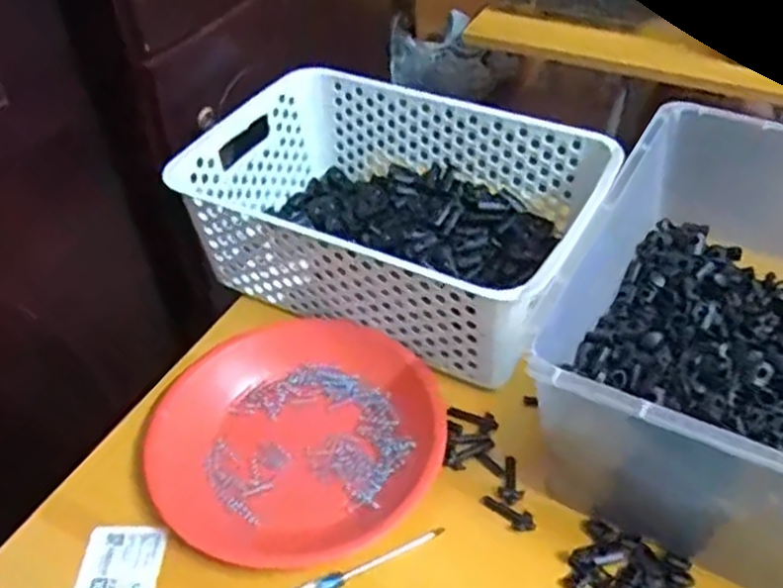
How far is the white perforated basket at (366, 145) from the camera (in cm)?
62.1
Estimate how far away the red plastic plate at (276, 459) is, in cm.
52.8
